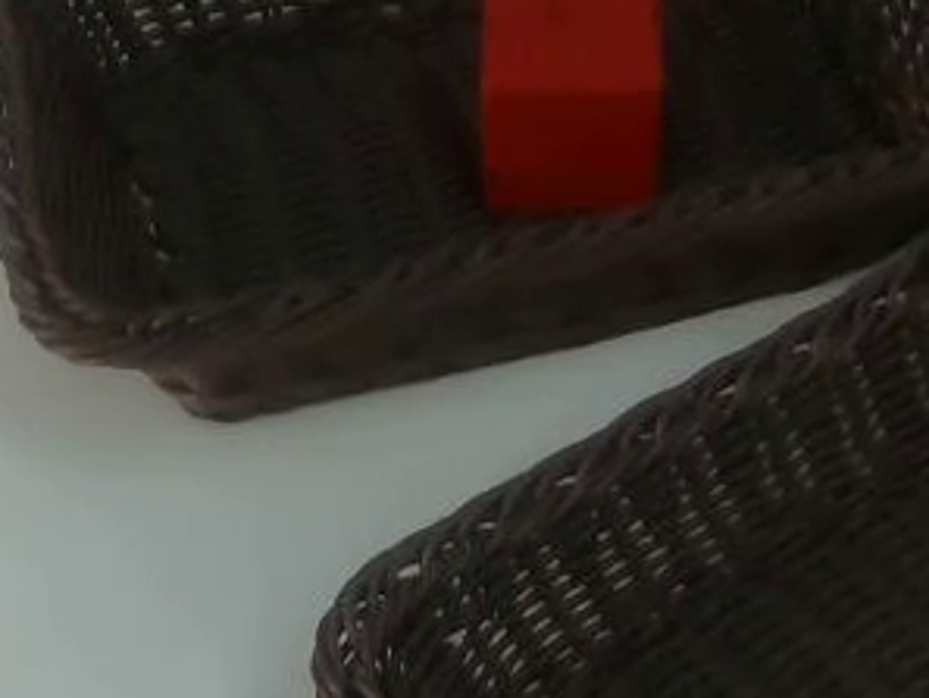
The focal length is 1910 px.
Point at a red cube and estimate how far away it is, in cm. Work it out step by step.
Pixel: (570, 26)
Endpoints: (483, 84), (664, 84)
Size in the image = 664 − 483 = 181 px
Real size ≈ 4.9 cm
Depth = focal length × real size ÷ size in the image = 1910 × 4.9 ÷ 181 = 51.7 cm
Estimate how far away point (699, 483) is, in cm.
47.8
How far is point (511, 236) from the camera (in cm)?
49.6
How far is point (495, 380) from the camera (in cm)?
55.8
